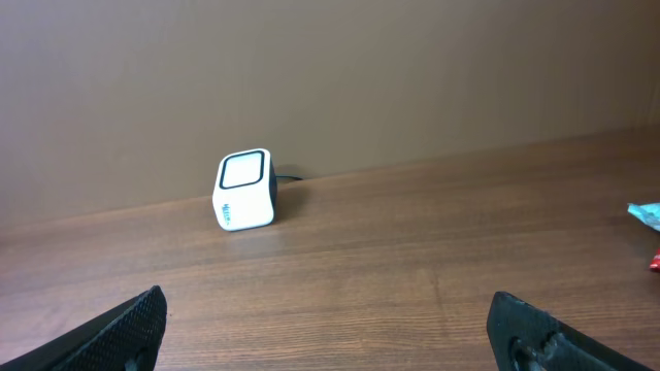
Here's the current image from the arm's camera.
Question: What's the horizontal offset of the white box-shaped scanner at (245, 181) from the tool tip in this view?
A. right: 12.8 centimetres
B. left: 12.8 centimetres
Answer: B

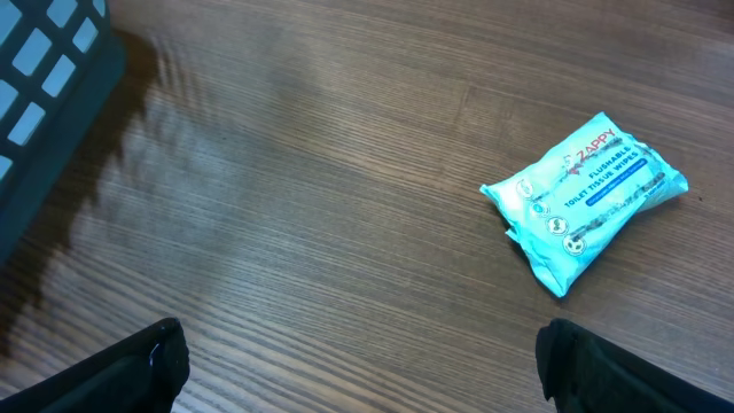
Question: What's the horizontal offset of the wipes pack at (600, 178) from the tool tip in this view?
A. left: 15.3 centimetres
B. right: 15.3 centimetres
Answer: B

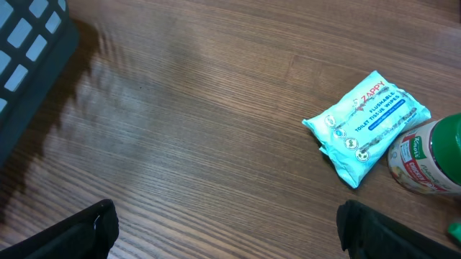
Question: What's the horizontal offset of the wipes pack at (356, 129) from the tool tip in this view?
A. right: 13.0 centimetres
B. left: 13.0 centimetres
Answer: A

